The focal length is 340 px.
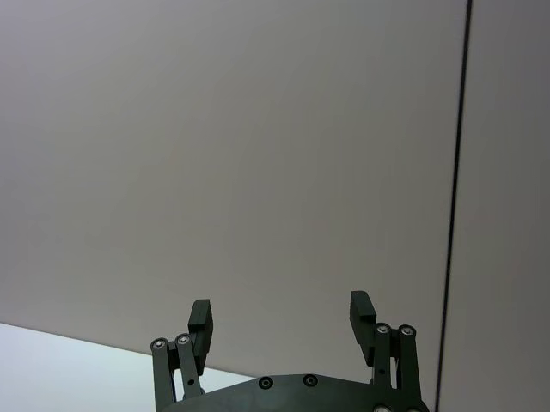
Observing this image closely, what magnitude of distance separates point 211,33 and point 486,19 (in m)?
0.269

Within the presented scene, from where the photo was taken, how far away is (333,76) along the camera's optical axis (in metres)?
0.344

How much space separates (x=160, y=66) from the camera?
0.411 meters

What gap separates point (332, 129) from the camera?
0.357 metres

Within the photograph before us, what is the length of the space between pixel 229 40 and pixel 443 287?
354mm

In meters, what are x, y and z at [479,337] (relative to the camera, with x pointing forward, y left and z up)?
(0.354, -0.217, -0.139)

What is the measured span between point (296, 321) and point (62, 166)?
1.355 ft

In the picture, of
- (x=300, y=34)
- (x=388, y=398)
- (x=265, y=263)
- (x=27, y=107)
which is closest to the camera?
(x=388, y=398)

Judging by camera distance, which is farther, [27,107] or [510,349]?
[27,107]

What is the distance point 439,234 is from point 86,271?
0.524 metres

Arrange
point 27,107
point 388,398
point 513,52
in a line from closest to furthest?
point 388,398 < point 513,52 < point 27,107

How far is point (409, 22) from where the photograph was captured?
0.308 m

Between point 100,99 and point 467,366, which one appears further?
point 100,99

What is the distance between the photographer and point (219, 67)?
384 millimetres

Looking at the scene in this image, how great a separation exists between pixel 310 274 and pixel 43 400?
408 millimetres

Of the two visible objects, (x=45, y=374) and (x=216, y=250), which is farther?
(x=45, y=374)

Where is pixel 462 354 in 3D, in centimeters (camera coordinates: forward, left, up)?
(36.5, -20.5, -16.2)

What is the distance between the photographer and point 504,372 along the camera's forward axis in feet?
1.161

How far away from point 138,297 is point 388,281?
14.65 inches

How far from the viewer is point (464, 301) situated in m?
0.351

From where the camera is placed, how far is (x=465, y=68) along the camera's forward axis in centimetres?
30.2

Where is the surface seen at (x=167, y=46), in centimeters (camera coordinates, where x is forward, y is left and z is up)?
(40.1, 12.8, 19.1)

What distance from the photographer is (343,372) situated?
425 mm
